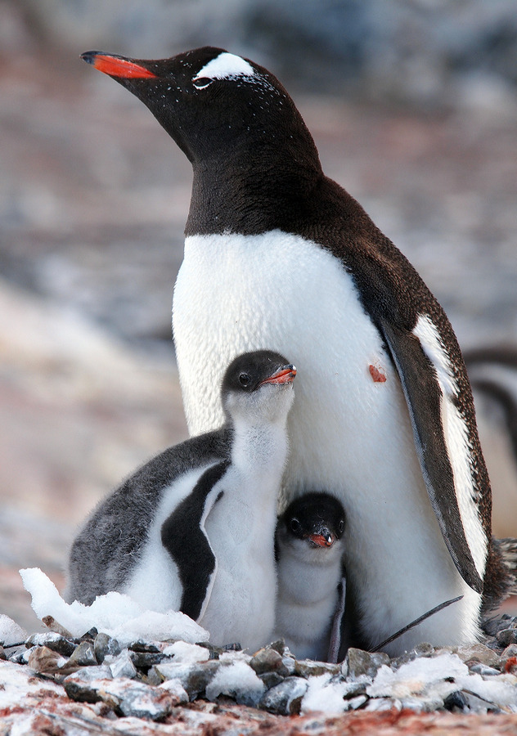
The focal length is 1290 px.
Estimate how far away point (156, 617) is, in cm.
125.5
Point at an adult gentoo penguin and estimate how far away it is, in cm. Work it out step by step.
Position in the image: (336, 342)
Opposite edges: (181, 56), (475, 636)
Size in the image = sqrt((475 - 181)^2 + (636 - 56)^2) = 650 px
Real size ≈ 72.4 cm
Distance = focal length * real size / size in the image = 1290 * 72.4 / 650 = 143.7 cm
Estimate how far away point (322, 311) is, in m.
1.38
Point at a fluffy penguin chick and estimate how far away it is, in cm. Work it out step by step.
Position in the image: (202, 515)
Opposite edges: (150, 606), (285, 361)
Size in the image = sqrt((285 - 150)^2 + (606 - 361)^2) = 280 px
Real size ≈ 28.7 cm
Distance = focal length * real size / size in the image = 1290 * 28.7 / 280 = 132.2 cm
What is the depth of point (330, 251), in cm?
141.1
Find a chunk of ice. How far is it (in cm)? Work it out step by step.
Position in the image: (108, 613)
Opposite edges: (24, 587), (208, 638)
Size in the image = sqrt((208 - 24)^2 + (638 - 587)^2) = 191 px
Real size ≈ 18.7 cm
Distance = focal length * real size / size in the image = 1290 * 18.7 / 191 = 126.3 cm
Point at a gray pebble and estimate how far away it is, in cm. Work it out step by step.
Position in the image: (187, 675)
Opposite edges: (149, 671), (212, 676)
Size in the image = sqrt((212 - 149)^2 + (676 - 671)^2) = 63 px
Real size ≈ 5.8 cm
Distance = focal length * real size / size in the image = 1290 * 5.8 / 63 = 118.8 cm
